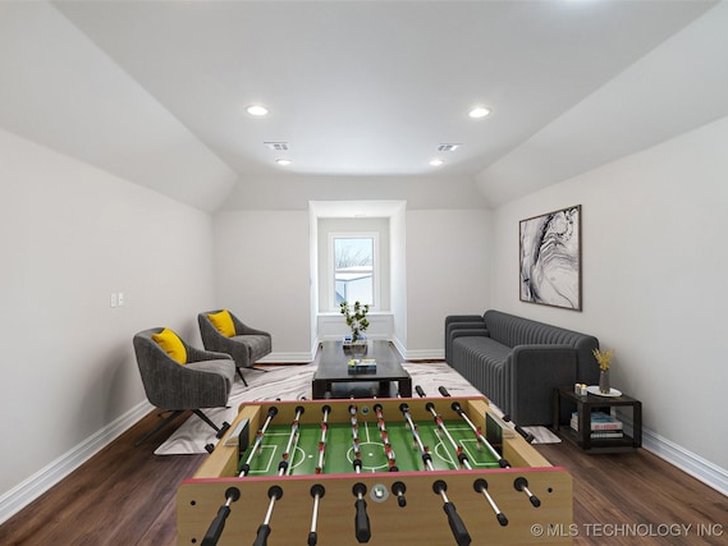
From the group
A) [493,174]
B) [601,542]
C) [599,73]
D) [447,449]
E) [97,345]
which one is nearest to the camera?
[447,449]

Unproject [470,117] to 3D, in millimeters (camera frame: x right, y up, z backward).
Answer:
(878, 1298, -3067)

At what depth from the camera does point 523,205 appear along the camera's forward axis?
4.65 metres

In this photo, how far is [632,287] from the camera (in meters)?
2.95

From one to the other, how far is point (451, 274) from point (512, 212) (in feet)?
4.01

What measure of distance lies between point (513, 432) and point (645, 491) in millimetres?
1573

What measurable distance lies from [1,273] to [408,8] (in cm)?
260

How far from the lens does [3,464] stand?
199 centimetres

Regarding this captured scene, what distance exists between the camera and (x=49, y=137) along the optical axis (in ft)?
7.54

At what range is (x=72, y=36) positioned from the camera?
187 centimetres

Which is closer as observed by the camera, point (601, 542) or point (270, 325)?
point (601, 542)

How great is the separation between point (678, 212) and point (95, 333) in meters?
4.35

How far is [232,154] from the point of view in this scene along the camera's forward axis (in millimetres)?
3951

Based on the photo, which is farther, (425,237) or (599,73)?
(425,237)

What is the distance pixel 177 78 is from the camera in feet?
7.73

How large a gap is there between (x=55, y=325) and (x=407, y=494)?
2587 millimetres

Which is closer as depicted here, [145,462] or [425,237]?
[145,462]

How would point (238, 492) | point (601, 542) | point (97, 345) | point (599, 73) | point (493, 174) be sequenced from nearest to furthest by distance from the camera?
point (238, 492)
point (601, 542)
point (599, 73)
point (97, 345)
point (493, 174)

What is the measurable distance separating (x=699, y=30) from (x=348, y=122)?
220 cm

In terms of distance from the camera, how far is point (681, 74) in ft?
7.10

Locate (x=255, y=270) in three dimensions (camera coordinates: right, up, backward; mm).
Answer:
(-1630, 38, -5423)

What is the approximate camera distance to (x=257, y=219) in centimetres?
540

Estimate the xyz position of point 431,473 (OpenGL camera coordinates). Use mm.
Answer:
(193, -577, -1057)
